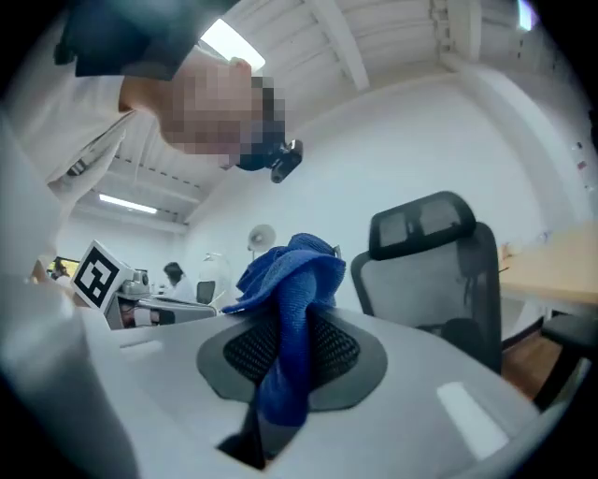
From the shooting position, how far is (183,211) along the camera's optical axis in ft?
11.136

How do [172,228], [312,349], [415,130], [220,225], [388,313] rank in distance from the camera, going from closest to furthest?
[312,349]
[388,313]
[415,130]
[220,225]
[172,228]

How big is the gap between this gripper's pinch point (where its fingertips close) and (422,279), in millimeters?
415

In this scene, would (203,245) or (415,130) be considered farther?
(203,245)

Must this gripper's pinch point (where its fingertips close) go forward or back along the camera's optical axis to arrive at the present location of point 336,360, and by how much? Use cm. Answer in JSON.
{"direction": "back", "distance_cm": 4.1}

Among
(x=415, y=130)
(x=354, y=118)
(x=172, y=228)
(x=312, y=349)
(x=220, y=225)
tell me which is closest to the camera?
(x=312, y=349)

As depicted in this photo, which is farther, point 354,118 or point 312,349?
point 354,118

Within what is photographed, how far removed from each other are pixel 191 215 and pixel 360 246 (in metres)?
4.057

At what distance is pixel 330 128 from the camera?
1.213 meters

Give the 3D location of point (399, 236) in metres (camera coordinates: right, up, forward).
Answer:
(0.293, 0.005, 0.367)

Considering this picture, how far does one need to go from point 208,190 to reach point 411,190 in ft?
11.299

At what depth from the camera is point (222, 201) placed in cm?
217.1

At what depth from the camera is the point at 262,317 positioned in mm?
83

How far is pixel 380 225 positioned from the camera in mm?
401

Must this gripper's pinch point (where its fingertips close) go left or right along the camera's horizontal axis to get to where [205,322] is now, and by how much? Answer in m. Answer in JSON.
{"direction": "left", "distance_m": 0.047}

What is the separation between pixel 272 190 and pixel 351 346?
160.6 centimetres

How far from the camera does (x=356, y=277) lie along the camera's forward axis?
0.453 metres

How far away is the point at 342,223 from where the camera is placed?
1.029 meters

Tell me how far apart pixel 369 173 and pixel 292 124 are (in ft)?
3.791

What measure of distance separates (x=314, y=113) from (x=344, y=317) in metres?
1.874

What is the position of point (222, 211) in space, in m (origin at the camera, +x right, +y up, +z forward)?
(-1.250, 0.420, 2.103)

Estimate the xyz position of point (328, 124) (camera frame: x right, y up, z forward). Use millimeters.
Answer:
(295, 1178, 1230)

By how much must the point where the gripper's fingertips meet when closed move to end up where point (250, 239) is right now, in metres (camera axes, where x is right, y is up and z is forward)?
(-0.227, 0.048, 0.545)

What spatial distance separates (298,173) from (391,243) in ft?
3.971

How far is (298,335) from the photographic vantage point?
0.092 meters

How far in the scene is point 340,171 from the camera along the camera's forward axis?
43.30 inches
